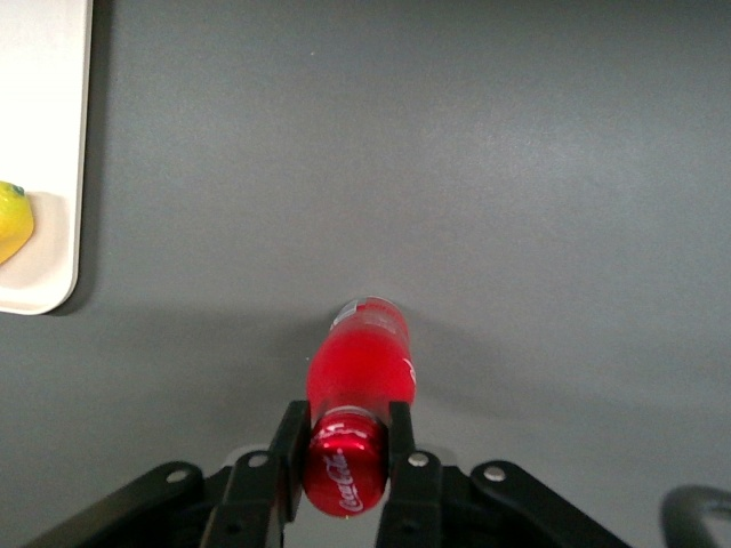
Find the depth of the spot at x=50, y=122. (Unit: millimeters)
303 millimeters
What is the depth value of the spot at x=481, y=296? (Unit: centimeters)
30.6 centimeters
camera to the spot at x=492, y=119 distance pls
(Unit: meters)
0.293 meters
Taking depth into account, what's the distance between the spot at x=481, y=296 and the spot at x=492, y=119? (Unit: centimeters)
12.0 centimeters
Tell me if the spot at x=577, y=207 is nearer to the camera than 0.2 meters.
No
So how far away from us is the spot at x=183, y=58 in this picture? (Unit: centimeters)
29.7 centimeters
